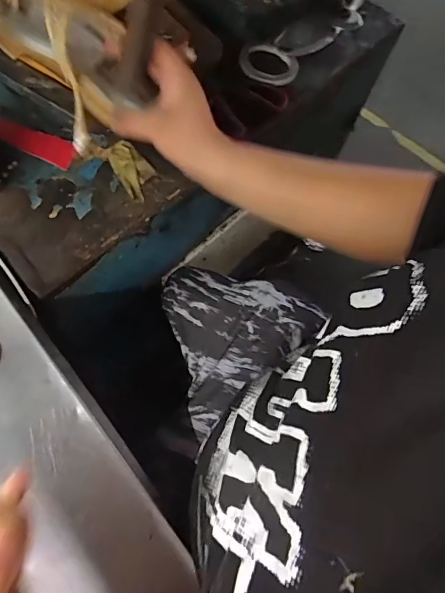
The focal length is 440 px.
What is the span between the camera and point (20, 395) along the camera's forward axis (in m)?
0.454

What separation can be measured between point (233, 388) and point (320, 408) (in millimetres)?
338

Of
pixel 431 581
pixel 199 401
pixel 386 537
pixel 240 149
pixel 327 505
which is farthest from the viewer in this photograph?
pixel 199 401

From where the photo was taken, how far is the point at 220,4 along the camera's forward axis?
0.606 m

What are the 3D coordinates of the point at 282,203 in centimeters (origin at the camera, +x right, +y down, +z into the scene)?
(5.7, -9.2, 42.8)

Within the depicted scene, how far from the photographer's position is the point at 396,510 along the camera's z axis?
18.4 cm

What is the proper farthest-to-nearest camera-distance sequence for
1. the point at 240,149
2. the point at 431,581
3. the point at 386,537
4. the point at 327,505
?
the point at 240,149 → the point at 327,505 → the point at 386,537 → the point at 431,581

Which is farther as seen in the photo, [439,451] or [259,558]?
[259,558]

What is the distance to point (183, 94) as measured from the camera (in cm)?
38.3

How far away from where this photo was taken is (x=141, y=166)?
623mm

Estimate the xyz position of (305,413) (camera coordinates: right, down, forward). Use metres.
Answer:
(0.047, 0.067, 0.269)

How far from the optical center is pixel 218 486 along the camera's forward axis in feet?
1.105

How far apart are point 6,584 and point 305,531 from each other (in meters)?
0.180

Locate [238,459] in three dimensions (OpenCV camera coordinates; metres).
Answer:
(0.010, 0.119, 0.335)

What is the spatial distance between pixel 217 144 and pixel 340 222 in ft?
0.463

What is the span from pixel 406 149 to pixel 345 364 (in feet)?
5.727

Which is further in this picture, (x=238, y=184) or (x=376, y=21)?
(x=376, y=21)

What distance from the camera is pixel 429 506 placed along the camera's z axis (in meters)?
0.176

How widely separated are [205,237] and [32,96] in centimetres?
43.9

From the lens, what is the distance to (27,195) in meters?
0.591

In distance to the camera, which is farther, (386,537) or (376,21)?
(376,21)

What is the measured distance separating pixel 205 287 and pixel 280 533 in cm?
52.3

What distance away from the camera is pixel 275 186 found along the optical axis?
422 mm
